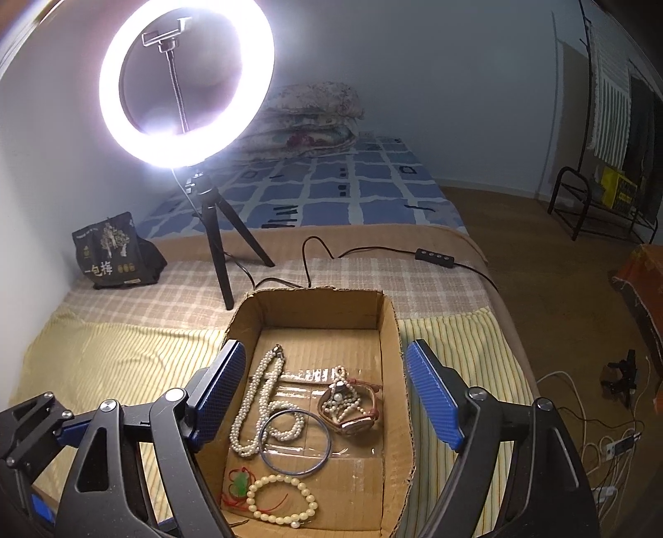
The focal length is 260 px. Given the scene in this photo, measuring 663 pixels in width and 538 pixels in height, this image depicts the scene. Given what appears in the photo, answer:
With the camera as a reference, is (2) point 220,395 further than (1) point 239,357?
No

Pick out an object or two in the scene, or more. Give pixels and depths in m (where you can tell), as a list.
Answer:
- looped pearl necklace (253, 410)
- green pendant (239, 484): 0.172 m
- open cardboard box (394, 331): 0.247 m
- watch (352, 408): 0.236 m
- cream bead bracelet (282, 503)
- thin blue bangle (296, 442)

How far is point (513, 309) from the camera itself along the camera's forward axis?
71.6cm

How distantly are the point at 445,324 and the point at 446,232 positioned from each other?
0.25 meters

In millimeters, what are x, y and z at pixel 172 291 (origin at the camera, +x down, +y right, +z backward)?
(31, -280, -404)

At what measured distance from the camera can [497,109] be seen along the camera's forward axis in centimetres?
106.3

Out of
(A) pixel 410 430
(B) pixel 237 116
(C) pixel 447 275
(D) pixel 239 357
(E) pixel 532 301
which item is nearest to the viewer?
(D) pixel 239 357

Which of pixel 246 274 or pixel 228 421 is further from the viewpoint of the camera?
pixel 246 274

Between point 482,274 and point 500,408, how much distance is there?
1.244 feet

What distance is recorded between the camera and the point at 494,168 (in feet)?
4.38

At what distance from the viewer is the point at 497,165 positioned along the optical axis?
1317mm

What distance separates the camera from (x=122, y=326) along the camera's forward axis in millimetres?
338

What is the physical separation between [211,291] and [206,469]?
0.29 meters

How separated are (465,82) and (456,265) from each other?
1.40 metres

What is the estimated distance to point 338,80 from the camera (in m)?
1.12

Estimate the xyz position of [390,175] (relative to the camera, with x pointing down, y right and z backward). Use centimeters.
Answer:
(-33.5, 21.8, -79.1)

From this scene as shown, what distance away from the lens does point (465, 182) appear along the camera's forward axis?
4.751 ft

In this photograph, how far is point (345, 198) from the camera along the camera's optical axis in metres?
0.66
